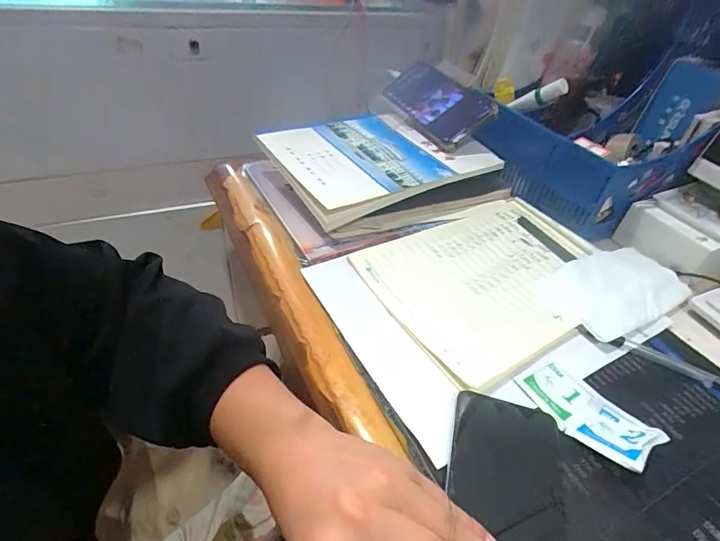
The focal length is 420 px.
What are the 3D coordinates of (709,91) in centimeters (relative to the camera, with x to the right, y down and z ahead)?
(40.3, -20.5, 48.4)

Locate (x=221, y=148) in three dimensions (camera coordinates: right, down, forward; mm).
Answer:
(-285, -250, 875)

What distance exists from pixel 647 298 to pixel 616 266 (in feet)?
0.147

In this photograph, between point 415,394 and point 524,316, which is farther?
point 415,394

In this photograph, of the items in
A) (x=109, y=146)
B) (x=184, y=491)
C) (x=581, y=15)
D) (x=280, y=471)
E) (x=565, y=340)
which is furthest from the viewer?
(x=109, y=146)

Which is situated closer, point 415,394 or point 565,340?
point 565,340

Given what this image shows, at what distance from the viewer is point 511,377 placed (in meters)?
0.329

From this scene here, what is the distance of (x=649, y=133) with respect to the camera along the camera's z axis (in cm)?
52.4

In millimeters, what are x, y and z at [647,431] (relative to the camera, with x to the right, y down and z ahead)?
(203, 113, 289)

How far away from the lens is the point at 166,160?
90.5cm

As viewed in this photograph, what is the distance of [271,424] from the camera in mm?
262

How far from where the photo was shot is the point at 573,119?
1.793 feet

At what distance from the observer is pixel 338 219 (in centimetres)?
41.4

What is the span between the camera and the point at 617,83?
1.794ft

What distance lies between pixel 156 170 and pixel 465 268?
0.772 metres

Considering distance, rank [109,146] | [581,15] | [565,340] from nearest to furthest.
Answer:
[565,340] < [581,15] < [109,146]

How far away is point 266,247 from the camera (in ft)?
1.397

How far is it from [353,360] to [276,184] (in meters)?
0.258

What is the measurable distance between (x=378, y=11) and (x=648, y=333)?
0.872 m

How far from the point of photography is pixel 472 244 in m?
0.456

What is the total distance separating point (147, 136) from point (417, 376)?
74.1 cm

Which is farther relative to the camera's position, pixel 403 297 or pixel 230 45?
pixel 230 45

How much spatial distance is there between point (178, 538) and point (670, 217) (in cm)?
64.3
